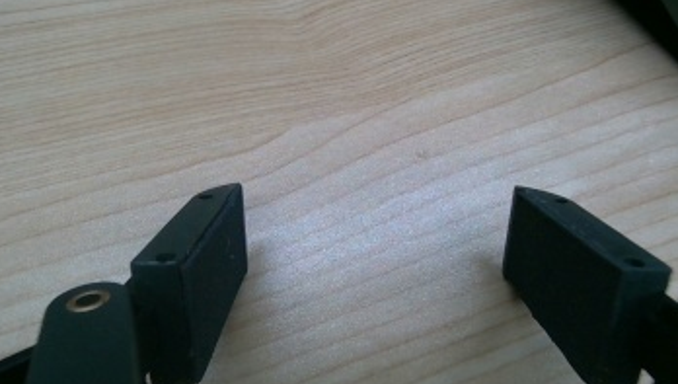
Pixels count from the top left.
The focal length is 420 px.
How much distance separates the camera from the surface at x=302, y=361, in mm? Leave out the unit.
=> 99
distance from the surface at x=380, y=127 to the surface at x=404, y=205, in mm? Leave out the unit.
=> 27
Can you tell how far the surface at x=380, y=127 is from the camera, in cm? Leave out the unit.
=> 13.1
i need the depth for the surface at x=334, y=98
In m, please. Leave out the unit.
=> 0.136
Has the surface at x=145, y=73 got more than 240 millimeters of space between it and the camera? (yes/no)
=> No.
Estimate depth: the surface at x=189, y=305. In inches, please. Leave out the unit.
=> 2.6
